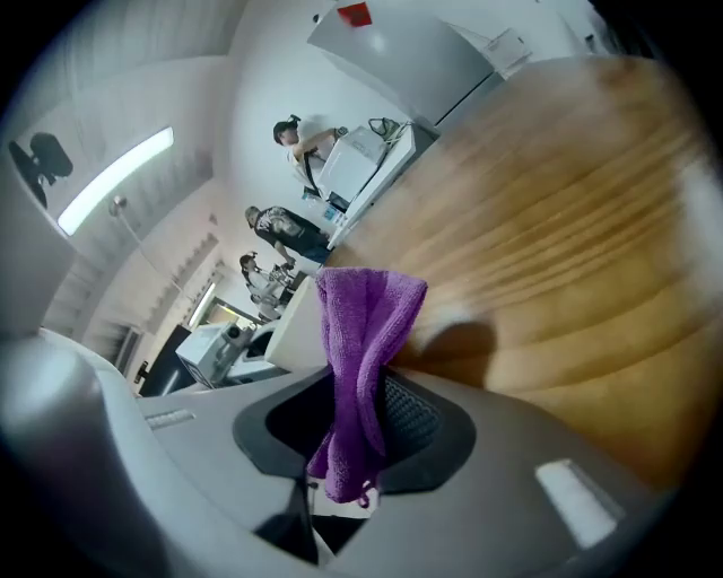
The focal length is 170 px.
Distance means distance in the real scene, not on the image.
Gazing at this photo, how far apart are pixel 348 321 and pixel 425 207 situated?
217 mm

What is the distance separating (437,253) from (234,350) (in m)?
0.280

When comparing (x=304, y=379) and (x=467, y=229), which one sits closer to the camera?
(x=304, y=379)

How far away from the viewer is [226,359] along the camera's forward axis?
0.591 ft

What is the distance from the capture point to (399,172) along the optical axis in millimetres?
503

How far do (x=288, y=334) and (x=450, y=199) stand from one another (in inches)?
9.09

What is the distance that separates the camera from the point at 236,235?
2.936 metres

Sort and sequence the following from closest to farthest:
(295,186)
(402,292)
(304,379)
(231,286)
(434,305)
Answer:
(304,379), (402,292), (434,305), (295,186), (231,286)

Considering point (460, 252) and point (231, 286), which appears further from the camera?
point (231, 286)

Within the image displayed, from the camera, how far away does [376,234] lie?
363 millimetres

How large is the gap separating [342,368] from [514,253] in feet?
0.441

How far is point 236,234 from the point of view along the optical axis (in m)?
2.920

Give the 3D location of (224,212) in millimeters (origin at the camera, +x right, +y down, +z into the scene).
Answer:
(-2495, -1325, 2507)

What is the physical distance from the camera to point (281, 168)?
170.4 cm

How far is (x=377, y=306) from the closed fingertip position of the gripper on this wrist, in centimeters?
4.3

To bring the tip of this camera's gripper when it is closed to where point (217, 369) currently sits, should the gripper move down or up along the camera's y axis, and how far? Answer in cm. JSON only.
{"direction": "down", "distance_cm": 5.8}

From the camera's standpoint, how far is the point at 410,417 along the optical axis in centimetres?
6.6

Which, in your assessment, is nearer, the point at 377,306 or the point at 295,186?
the point at 377,306

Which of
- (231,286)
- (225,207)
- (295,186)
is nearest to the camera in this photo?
(295,186)

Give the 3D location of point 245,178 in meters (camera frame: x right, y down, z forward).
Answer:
(-1.592, -1.477, 1.885)

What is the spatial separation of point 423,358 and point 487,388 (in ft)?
0.169

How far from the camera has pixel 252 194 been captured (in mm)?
2091

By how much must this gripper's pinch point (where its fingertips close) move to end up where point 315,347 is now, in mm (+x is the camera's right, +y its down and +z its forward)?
(-29, -3, 24)

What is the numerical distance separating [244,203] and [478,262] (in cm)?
314.1

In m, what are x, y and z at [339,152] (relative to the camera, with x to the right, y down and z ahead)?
(-0.109, -0.696, 0.764)

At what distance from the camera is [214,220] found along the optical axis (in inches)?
108.91

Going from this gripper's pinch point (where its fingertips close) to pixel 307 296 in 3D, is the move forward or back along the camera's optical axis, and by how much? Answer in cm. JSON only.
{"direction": "forward", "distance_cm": 3.3}
